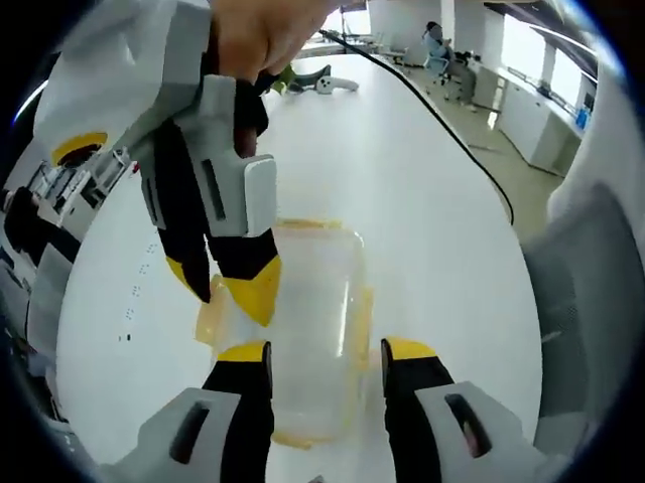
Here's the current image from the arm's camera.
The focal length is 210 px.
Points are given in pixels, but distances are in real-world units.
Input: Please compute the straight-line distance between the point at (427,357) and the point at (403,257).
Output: 0.171 m.
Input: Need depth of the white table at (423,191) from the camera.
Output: 0.291 m.
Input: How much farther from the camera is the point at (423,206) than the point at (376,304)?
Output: 0.062 m.
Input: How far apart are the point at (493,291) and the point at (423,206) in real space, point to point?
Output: 0.150 m.
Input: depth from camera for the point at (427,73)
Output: 3.000 m.
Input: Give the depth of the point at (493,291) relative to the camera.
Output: 0.197 m.
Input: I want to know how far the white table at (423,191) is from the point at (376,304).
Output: 0.185 m.
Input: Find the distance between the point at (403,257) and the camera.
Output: 0.239 m.
